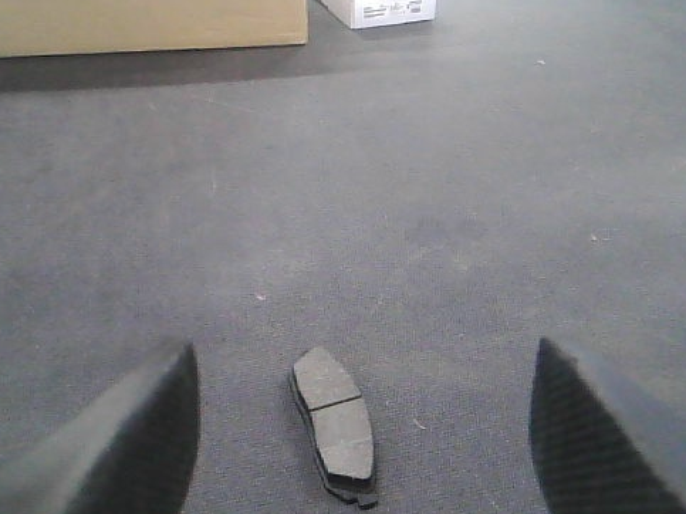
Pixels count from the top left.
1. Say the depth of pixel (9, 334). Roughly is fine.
Around 19 inches
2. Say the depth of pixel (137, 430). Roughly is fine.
Around 4 inches
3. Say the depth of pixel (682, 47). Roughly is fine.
Around 37 inches
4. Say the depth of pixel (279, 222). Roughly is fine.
Around 23 inches
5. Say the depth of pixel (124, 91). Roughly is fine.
Around 33 inches
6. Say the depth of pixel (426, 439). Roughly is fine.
Around 16 inches
